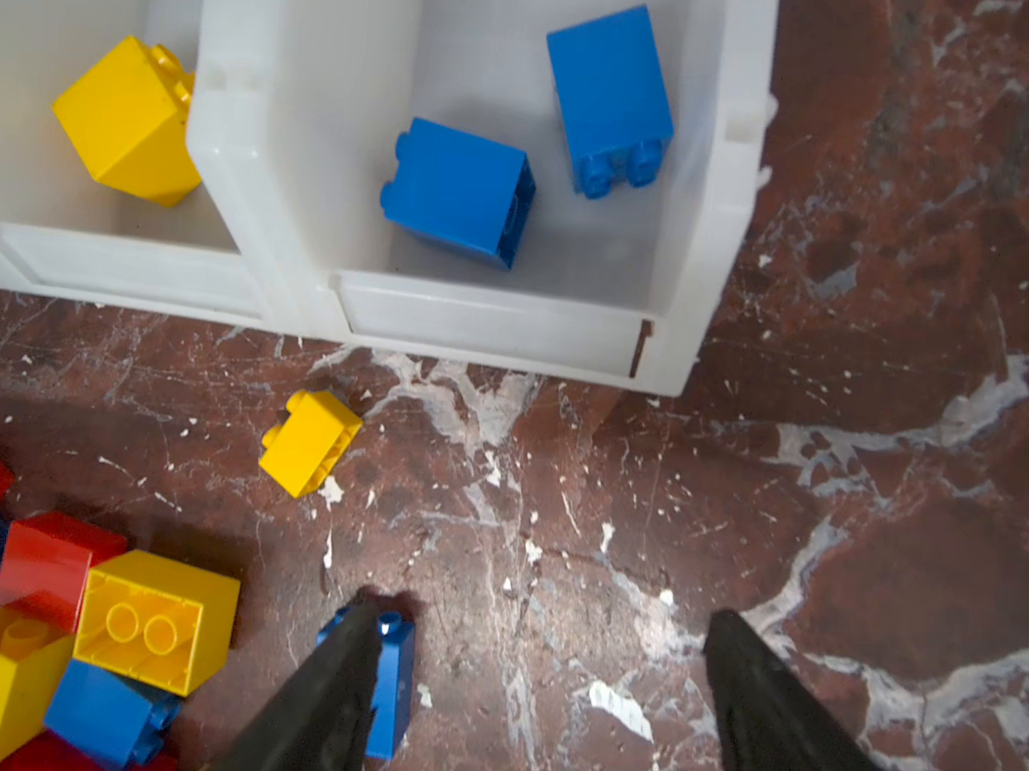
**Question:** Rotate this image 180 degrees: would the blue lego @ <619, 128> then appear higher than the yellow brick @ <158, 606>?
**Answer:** no

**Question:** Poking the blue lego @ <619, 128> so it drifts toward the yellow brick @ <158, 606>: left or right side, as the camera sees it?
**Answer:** right

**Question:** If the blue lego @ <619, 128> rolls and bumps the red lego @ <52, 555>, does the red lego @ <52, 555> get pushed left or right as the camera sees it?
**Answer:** left

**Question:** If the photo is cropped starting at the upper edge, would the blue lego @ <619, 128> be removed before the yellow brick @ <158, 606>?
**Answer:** yes

